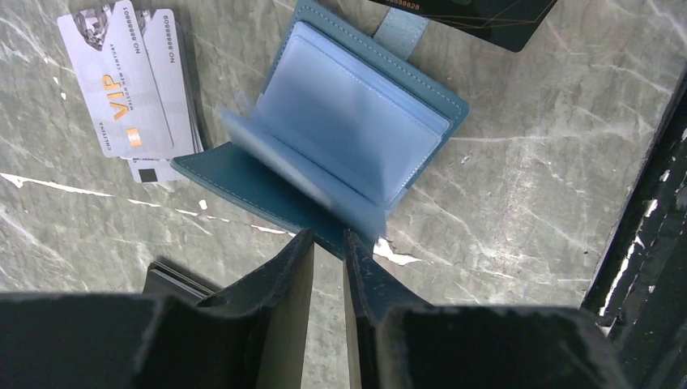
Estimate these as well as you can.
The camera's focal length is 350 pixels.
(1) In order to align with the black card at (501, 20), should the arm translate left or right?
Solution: right
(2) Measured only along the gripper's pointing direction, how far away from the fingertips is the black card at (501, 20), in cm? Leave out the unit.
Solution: 10.0
